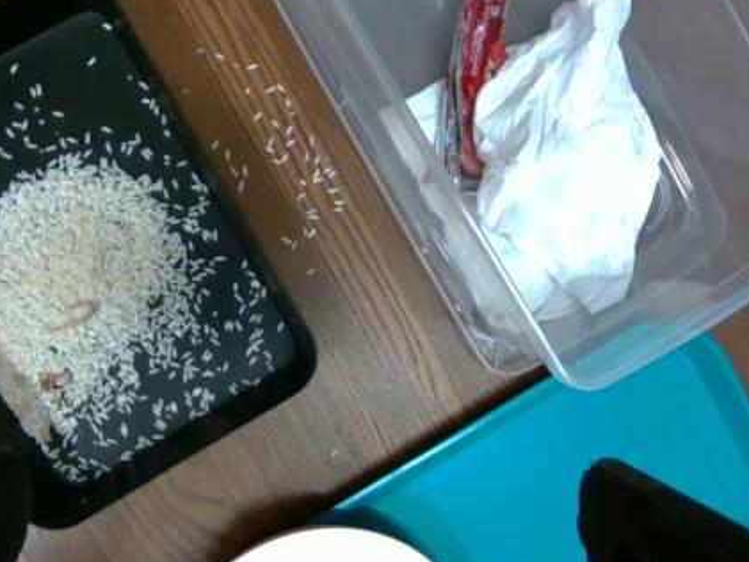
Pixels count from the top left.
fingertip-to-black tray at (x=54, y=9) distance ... 34.5 cm
